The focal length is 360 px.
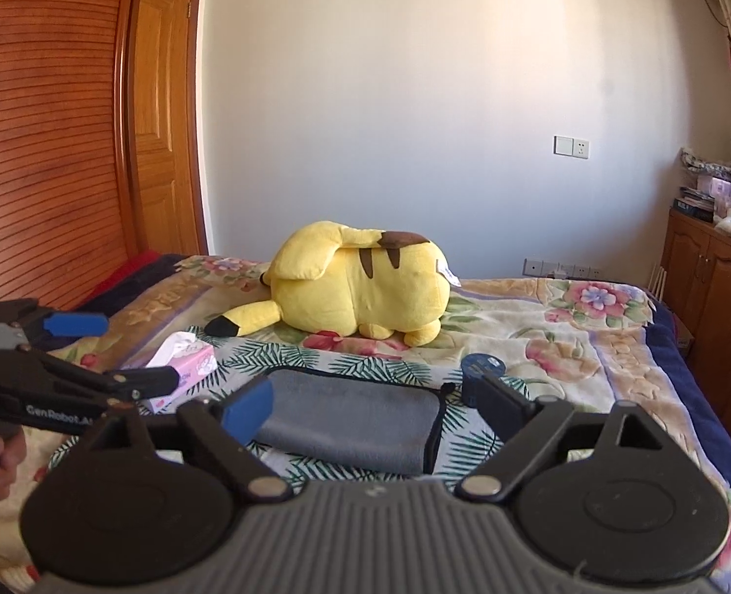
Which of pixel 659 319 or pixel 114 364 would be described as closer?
pixel 114 364

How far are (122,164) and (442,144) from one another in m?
1.262

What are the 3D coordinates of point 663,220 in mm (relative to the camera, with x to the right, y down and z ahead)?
(1410, -363, 1266)

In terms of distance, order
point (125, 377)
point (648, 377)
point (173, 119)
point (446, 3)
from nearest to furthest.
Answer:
1. point (125, 377)
2. point (648, 377)
3. point (446, 3)
4. point (173, 119)

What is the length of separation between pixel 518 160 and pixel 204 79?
5.574ft

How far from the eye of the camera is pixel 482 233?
1.587 metres

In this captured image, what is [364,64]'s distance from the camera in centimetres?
141.2

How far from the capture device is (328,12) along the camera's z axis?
1335 millimetres

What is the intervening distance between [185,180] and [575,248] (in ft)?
6.564

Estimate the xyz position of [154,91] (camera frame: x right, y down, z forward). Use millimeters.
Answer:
(-1041, -996, 1343)

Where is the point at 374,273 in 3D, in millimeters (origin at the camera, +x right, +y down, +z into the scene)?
(17, -45, 710)

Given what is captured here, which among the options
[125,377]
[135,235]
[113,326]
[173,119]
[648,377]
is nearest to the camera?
[125,377]

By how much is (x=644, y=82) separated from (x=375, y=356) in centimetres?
169.3

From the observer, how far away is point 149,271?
2.986 feet

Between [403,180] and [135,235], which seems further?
[403,180]

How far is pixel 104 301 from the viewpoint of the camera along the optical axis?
74.6 cm

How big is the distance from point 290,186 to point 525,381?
1518 millimetres

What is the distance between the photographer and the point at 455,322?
78.2cm

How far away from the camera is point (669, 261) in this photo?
4.101 ft

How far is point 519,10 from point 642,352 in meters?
1.477

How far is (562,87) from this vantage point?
1215mm

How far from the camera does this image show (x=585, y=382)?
1.858ft

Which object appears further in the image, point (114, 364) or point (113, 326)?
point (113, 326)
